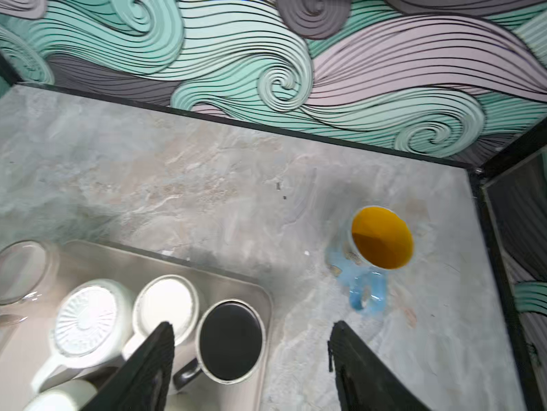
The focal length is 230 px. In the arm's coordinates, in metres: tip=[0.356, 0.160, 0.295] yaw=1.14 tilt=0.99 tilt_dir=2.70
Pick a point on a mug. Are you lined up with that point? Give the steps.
Mug: at (231, 334)
Spot straight below the gripper: (245, 341)
Offset right in the image ≈ -0.016 m
Offset up in the image ≈ 0.007 m
Image right, in the arm's axes = (cos(yaw), sin(yaw)) = (cos(1.14), sin(1.14)) = (0.418, 0.909)
Image up, in the arm's axes = (-sin(yaw), cos(yaw)) = (-0.909, 0.418)
Move = offset right × image right + offset up × image up = -0.016 × (0.418, 0.909) + 0.007 × (-0.909, 0.418) = (-0.013, -0.012) m
Target = tip + move = (0.356, 0.160) + (-0.013, -0.012) = (0.343, 0.148) m
Distance to move = √((-0.013)² + (-0.012)²) = 0.018 m
Lined up (within 0.02 m)? 0.018 < 0.02, so yes
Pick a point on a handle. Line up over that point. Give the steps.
Handle: at (190, 371)
Spot straight below the gripper: (245, 341)
Offset right in the image ≈ -0.062 m
Offset up in the image ≈ -0.026 m
Image right, in the arm's axes = (cos(yaw), sin(yaw)) = (cos(1.14), sin(1.14)) = (0.418, 0.909)
Image up, in the arm's axes = (-sin(yaw), cos(yaw)) = (-0.909, 0.418)
Move = offset right × image right + offset up × image up = -0.062 × (0.418, 0.909) + (-0.026) × (-0.909, 0.418) = (-0.002, -0.067) m
Target = tip + move = (0.356, 0.160) + (-0.002, -0.067) = (0.354, 0.093) m
Distance to move = √((-0.002)² + (-0.067)²) = 0.067 m
Lined up before moving (within 0.02 m)? 0.067 ≥ 0.02, so no
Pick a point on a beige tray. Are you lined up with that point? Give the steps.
Beige tray: at (0, 390)
Spot straight below the gripper: (245, 341)
Offset right in the image ≈ -0.332 m
Offset up in the image ≈ -0.048 m
Image right, in the arm's axes = (cos(yaw), sin(yaw)) = (cos(1.14), sin(1.14)) = (0.418, 0.909)
Image up, in the arm's axes = (-sin(yaw), cos(yaw)) = (-0.909, 0.418)
Move = offset right × image right + offset up × image up = -0.332 × (0.418, 0.909) + (-0.048) × (-0.909, 0.418) = (-0.095, -0.322) m
Target = tip + move = (0.356, 0.160) + (-0.095, -0.322) = (0.261, -0.162) m
Distance to move = √((-0.095)² + (-0.322)²) = 0.336 m
Lined up (within 0.02 m)? 0.336 ≥ 0.02, so no
